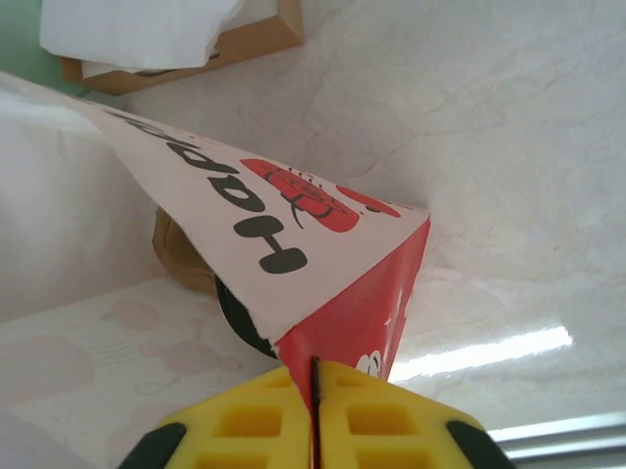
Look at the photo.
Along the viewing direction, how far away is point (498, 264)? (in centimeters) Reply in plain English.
I'd say 29.8 centimetres.

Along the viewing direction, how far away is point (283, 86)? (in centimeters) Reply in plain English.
I'd say 33.1 centimetres.

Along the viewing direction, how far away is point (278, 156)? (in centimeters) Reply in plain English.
I'd say 34.0 centimetres.

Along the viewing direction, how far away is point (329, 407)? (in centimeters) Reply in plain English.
I'd say 6.8 centimetres.

